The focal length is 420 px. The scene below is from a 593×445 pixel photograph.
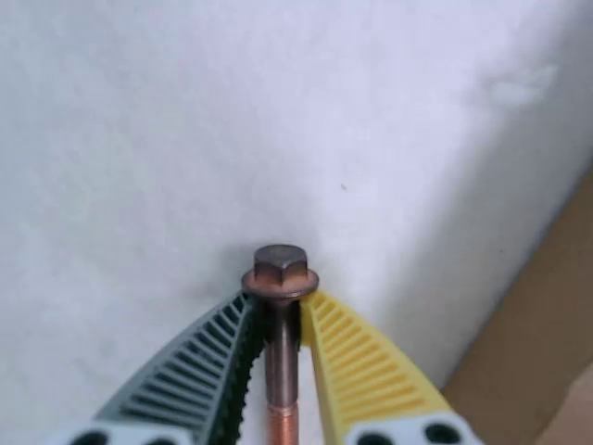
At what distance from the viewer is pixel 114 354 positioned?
15.0 cm

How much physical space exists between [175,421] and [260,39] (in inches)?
4.22

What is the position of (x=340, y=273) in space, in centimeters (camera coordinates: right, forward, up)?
(1.5, 14.3, -1.7)

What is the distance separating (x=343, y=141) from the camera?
135mm

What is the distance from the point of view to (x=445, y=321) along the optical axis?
146 millimetres

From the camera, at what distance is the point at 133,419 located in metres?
0.08

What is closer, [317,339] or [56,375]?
[317,339]

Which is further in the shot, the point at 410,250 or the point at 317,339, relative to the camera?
the point at 410,250

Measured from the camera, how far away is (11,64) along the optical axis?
13.2 cm

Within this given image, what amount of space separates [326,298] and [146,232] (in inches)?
2.59

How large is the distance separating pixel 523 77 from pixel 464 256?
2.33 inches

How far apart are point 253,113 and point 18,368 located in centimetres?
12.5

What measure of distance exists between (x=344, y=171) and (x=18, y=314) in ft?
0.41

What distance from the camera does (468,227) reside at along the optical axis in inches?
5.50

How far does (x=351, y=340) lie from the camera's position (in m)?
0.10

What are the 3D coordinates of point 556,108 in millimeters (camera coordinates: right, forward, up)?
(82, 132, 36)

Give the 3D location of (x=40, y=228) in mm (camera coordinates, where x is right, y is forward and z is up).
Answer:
(-86, 141, -2)

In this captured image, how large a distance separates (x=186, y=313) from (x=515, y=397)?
0.11m

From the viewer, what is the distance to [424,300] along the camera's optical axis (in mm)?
145

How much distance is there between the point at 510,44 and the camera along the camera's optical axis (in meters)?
0.13
